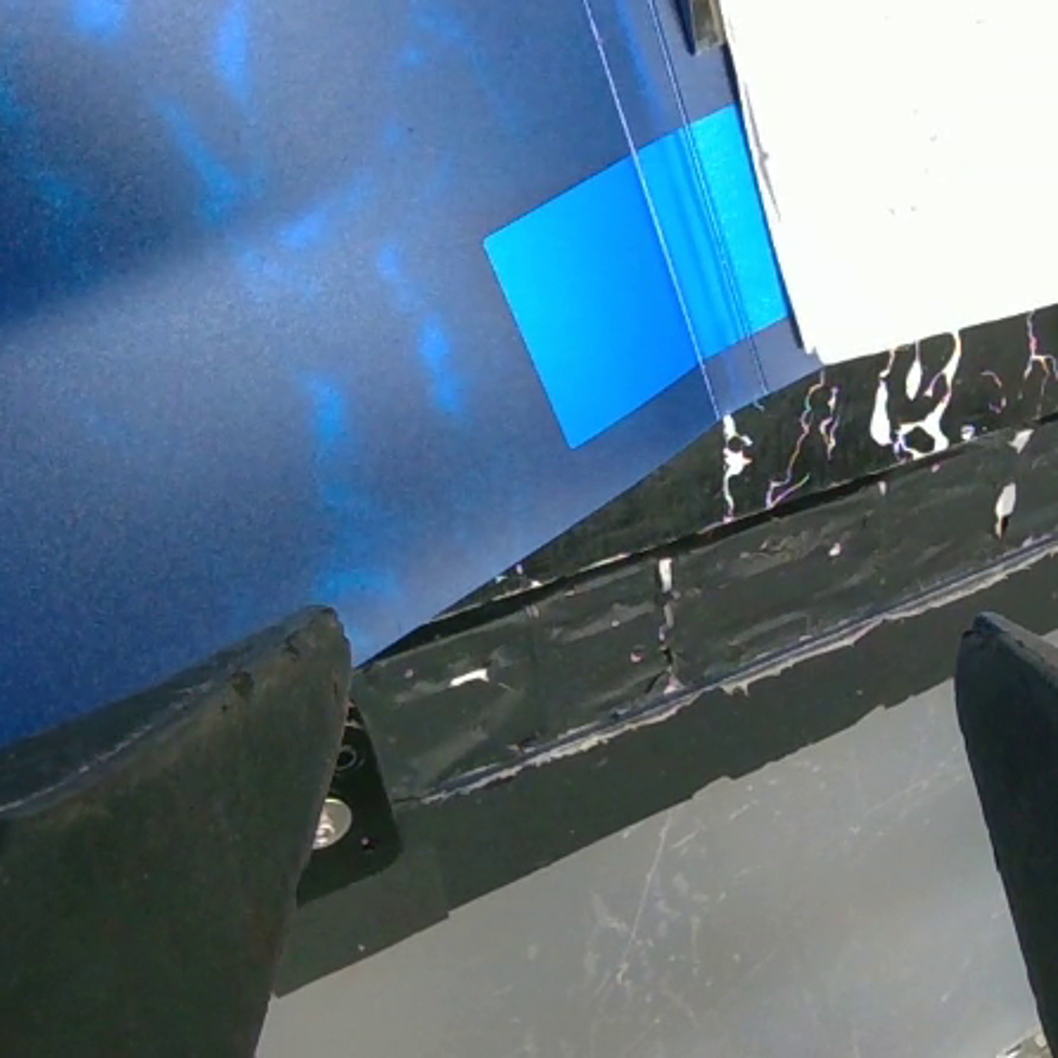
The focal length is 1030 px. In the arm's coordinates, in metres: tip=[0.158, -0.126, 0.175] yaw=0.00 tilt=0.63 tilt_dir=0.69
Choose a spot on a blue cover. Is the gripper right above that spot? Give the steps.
Blue cover: pixel (205, 311)
Spot straight below the gripper: (359, 314)
Offset right in the picture ≈ -0.037 m
Offset up in the picture ≈ 0.006 m
Picture right, in the arm's axes = (cos(yaw), sin(yaw)) = (cos(0.00), sin(0.00)) = (1.000, 0.000)
Picture up, in the arm's axes = (-sin(yaw), cos(yaw)) = (0.000, 1.000)
Move = offset right * picture right + offset up * picture up = -0.037 * (1.000, 0.000) + 0.006 * (0.000, 1.000) = (-0.037, 0.006) m
Goal = tip + move = (0.158, -0.126) + (-0.037, 0.006) = (0.121, -0.120) m
Length of the move = sqrt((-0.037)^2 + 0.006^2) = 0.037 m
Lined up (within 0.02 m)? 0.037 >= 0.02, so no
